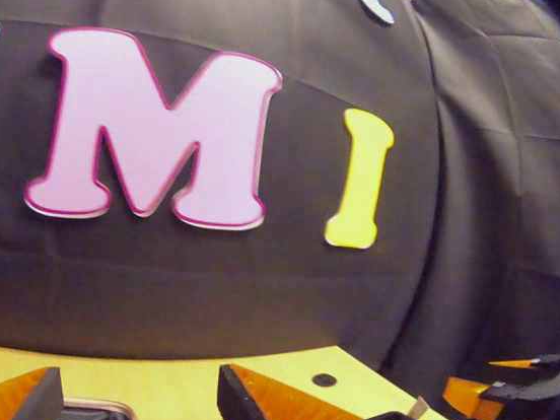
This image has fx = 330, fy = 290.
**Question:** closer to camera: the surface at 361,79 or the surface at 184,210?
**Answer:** The surface at 184,210.

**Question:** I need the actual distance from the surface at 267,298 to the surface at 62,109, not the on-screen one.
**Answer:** 473 millimeters.

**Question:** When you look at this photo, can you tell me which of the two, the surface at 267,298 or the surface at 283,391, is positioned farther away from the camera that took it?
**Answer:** The surface at 267,298.

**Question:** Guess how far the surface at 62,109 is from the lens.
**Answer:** 330 millimeters.

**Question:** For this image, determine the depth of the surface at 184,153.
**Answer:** 431 millimeters.

